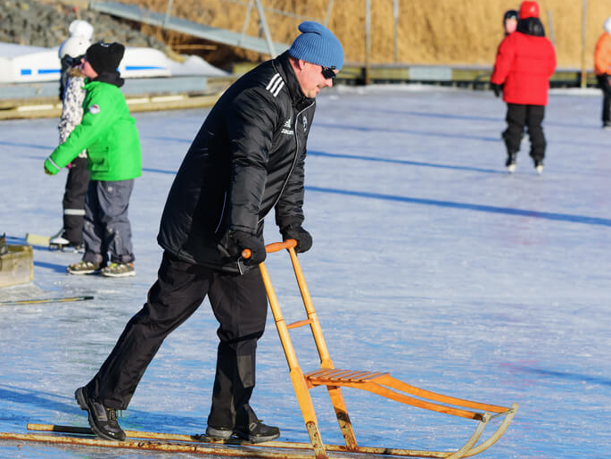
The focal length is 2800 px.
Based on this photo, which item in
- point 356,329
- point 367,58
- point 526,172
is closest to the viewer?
point 356,329

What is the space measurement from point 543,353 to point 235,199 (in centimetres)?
487

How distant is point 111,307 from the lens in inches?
644

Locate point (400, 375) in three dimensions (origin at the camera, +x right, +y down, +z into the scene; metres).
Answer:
(0.46, 0.70, 13.35)

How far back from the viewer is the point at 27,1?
54062 millimetres

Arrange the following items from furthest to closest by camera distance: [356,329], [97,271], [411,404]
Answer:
[97,271]
[356,329]
[411,404]

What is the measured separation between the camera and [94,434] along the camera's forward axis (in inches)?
434

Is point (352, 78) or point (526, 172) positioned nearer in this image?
point (526, 172)

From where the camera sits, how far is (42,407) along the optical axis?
39.4 feet

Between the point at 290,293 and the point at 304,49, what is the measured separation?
767cm

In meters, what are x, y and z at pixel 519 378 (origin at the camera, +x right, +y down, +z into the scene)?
(1.03, 0.71, 13.43)

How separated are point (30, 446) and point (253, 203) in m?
1.55

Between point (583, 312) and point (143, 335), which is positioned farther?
point (583, 312)

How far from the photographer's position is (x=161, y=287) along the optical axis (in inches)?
424

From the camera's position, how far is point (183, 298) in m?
10.8

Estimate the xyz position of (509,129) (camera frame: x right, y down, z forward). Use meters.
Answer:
(2.25, -1.10, 30.80)

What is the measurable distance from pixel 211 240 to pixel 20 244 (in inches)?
309

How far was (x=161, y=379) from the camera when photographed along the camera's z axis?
13162mm

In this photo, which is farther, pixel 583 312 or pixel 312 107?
pixel 583 312

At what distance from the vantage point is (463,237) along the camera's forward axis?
72.5 ft

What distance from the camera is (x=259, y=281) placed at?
10.8 metres

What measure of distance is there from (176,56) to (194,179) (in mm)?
47451

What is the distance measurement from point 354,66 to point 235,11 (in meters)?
18.9
